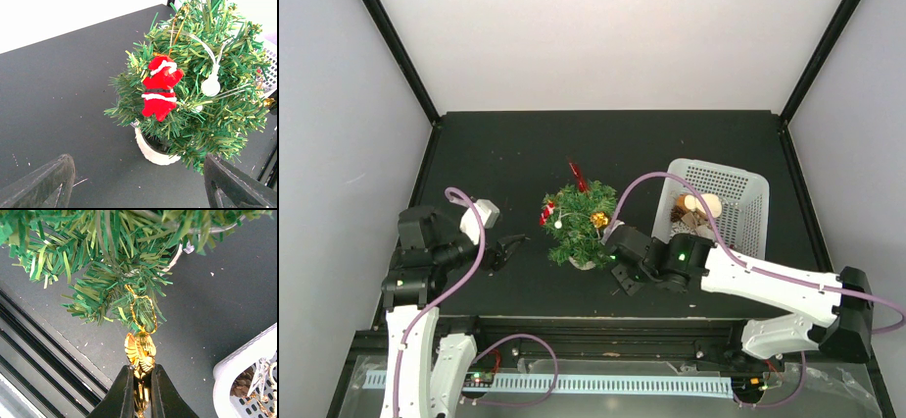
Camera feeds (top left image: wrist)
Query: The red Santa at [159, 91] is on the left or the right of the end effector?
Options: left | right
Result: right
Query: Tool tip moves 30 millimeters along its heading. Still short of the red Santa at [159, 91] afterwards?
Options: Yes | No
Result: Yes
